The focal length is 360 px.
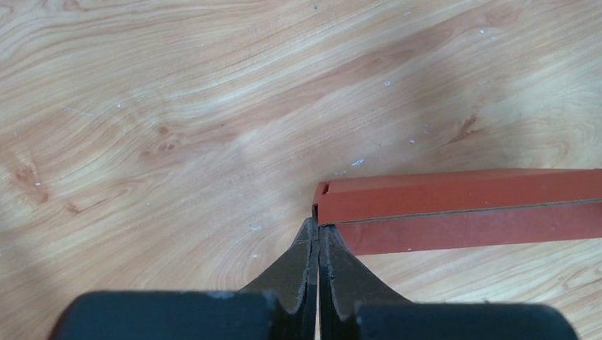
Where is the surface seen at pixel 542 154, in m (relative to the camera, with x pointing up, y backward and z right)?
(0.010, -0.225, 0.160)

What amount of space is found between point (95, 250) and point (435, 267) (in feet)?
0.738

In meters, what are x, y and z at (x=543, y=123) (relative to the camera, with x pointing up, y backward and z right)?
(0.031, -0.225, 0.160)

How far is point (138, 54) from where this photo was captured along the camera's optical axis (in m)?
0.228

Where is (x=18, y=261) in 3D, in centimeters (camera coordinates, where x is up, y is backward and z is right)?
(-6.0, -23.8, -18.4)

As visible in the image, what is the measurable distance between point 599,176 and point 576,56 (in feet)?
0.405

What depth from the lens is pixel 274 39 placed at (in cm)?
22.6

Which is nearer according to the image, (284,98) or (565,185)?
(565,185)

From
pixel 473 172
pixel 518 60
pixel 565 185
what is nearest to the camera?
pixel 565 185

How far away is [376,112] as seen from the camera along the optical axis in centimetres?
22.7

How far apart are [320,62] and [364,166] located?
7.1 cm

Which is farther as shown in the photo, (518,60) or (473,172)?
(518,60)

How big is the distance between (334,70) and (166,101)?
0.352 ft

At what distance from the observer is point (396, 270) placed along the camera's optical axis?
23.3 cm

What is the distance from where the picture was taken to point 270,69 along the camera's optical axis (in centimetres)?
22.7

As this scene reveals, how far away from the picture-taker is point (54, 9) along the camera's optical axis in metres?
0.227

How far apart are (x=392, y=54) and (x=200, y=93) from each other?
0.124 m

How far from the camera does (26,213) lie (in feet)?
0.775

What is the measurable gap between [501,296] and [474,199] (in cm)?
14.2

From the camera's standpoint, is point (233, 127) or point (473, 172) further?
point (233, 127)

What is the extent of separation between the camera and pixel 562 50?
0.221m

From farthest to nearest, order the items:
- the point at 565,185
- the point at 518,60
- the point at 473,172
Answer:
the point at 518,60 > the point at 473,172 > the point at 565,185

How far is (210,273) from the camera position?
0.236 metres
